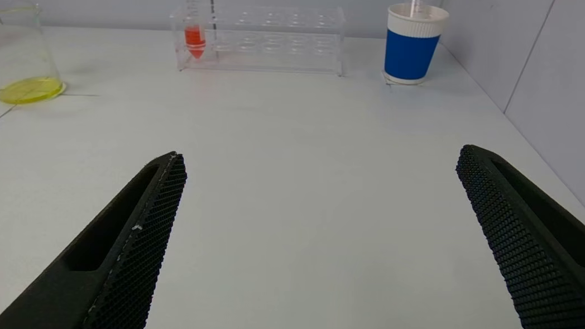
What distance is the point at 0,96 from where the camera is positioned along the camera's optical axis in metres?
0.429

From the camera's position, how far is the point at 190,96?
1.513 ft

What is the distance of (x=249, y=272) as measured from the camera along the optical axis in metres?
0.253

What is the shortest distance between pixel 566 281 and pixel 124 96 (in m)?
0.482

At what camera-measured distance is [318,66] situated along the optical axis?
1.769 ft

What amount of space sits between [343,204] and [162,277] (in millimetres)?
154

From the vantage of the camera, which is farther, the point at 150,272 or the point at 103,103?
the point at 103,103

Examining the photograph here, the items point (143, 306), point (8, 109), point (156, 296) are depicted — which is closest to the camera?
point (143, 306)

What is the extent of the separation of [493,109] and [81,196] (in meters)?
0.474

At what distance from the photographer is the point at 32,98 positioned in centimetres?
43.4

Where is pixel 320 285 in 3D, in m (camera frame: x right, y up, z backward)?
(0.019, -0.083, -0.246)

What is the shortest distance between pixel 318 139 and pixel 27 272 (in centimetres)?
27.5

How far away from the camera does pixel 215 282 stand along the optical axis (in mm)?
245

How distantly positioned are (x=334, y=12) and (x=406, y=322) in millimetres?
572

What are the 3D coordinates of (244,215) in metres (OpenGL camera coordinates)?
(-0.040, -0.042, -0.297)

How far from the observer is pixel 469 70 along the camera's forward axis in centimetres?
55.2

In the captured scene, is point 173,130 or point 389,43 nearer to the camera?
point 173,130

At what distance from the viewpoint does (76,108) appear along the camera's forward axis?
1.409ft

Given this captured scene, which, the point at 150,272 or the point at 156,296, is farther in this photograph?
the point at 156,296

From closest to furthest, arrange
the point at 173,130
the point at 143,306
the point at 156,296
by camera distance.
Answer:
the point at 143,306 < the point at 156,296 < the point at 173,130

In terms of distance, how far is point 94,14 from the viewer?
67.1 centimetres

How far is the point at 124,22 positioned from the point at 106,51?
131mm

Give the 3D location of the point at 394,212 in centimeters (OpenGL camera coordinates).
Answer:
(8.6, -4.1, -30.6)
